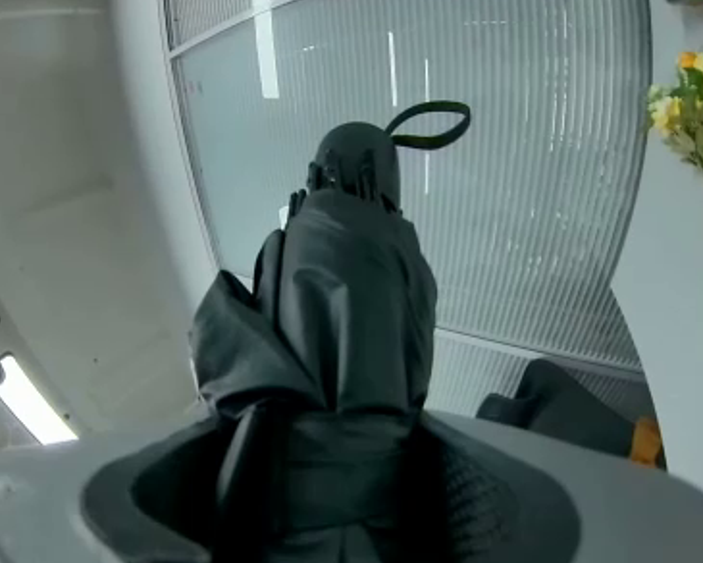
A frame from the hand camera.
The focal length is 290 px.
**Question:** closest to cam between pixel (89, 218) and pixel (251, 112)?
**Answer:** pixel (251, 112)

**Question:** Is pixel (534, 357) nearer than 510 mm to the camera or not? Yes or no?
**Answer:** no

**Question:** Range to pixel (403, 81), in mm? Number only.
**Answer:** 685

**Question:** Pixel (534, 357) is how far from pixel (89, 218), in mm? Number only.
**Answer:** 2845

